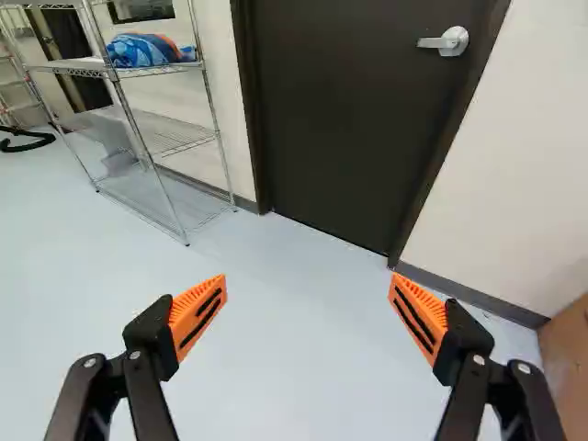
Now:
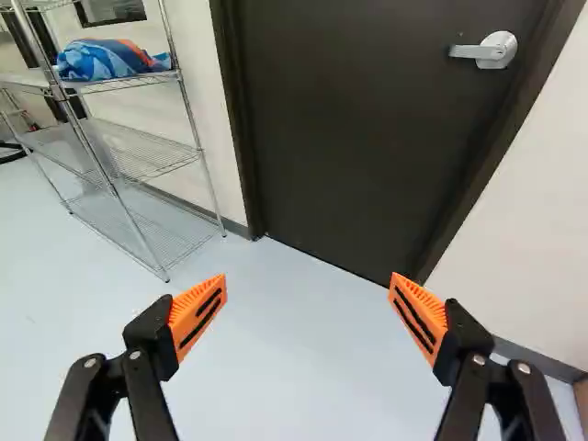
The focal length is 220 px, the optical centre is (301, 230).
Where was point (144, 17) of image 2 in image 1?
[173, 16]
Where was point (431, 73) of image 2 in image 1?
[406, 61]
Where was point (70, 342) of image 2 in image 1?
[108, 287]
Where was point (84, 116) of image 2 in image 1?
[111, 103]
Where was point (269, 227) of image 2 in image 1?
[275, 203]
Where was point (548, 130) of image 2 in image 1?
[492, 103]
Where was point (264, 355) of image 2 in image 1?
[270, 298]
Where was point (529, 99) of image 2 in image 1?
[476, 78]
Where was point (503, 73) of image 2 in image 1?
[459, 59]
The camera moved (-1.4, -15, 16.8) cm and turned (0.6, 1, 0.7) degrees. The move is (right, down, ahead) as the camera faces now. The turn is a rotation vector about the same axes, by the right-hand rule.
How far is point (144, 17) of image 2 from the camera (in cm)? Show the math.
Match in image 1: (173, 16)
Lens distortion: too large to triangulate
Estimated depth ≈ 80.4 cm
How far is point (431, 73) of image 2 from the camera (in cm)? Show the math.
Match in image 1: (406, 61)
Lens distortion: small
With the camera's turn undone = (406, 61) rotated by (-0.6, -1, -0.7) degrees = (398, 65)
Parallax in x = 398 − 431 = -33 px
Pixels from centre = 398 − 301 = 97 px
Depth = (focal length × move right − pixels from centre × move ahead) / parallax = (220 × (-1.4) − 97 × 16.8) / (-33) = (-308 − 1629.6) / (-33) = -1937.6 / (-33) = 58.7 cm
